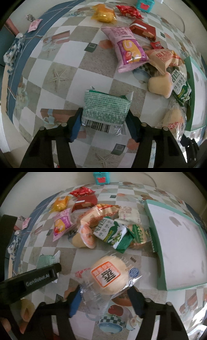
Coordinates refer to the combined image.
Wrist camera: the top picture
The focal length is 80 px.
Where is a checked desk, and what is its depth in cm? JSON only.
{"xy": [62, 61], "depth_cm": 13.7}
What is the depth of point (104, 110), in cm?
9.6
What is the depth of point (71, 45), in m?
0.143
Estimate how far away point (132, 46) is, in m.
0.103
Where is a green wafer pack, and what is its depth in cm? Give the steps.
Pixel: (105, 107)
Edges: (83, 109), (127, 114)
Size in the image = √((127 − 83)² + (114 − 109)²) = 44 px
True size ≈ 5.6 cm
Depth = focal length × true size / size in the image = 80 × 5.6 / 44 = 10.2 cm
